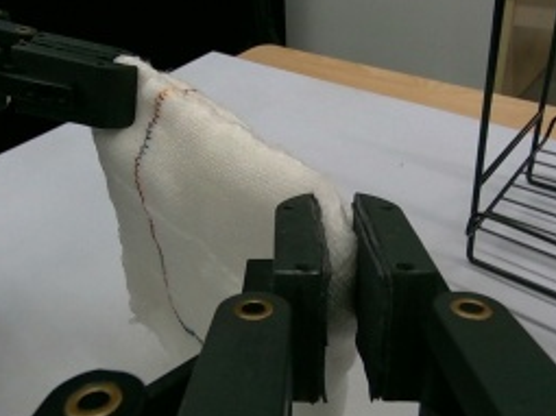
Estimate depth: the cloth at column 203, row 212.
15.6 centimeters
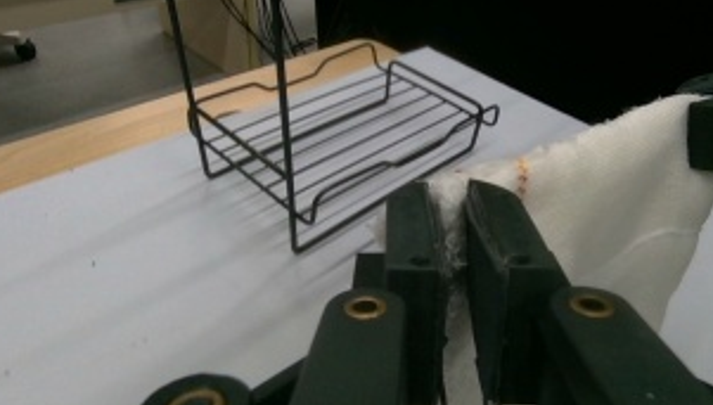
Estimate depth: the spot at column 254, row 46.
167.1 centimeters
